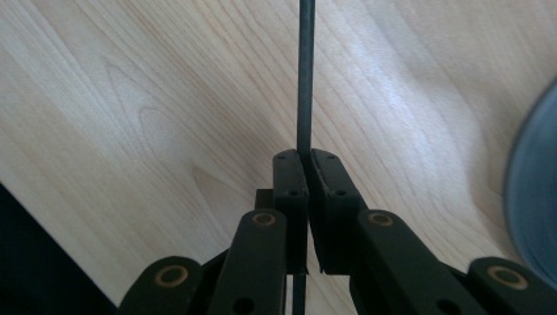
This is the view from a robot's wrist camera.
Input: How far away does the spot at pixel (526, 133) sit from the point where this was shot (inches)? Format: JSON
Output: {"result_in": 5.5}
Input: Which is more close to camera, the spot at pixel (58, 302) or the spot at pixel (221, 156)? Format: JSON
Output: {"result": "spot at pixel (221, 156)"}
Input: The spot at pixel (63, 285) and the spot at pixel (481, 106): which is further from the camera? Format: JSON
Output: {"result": "spot at pixel (63, 285)"}
